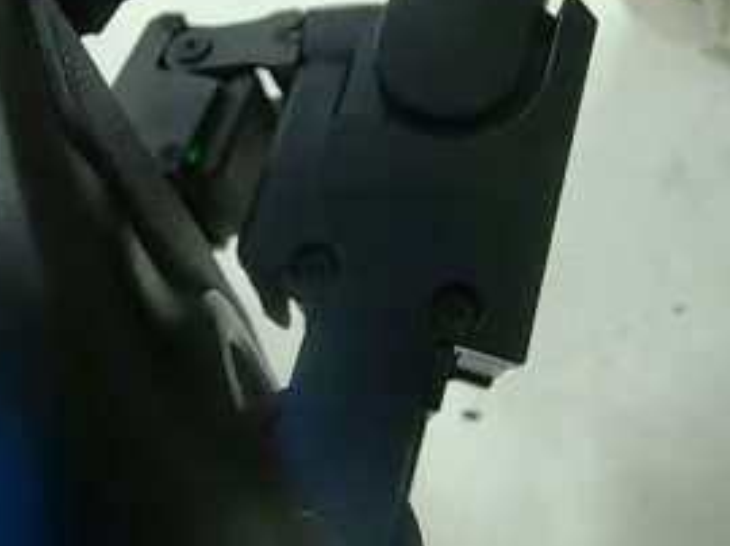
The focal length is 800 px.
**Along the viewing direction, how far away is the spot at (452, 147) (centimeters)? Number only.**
8.1

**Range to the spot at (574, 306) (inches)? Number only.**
9.1

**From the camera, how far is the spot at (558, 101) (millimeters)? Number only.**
82

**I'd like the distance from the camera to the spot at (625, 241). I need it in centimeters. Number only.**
23.1

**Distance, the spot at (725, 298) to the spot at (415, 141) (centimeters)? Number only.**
14.9

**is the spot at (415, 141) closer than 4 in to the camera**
Yep.

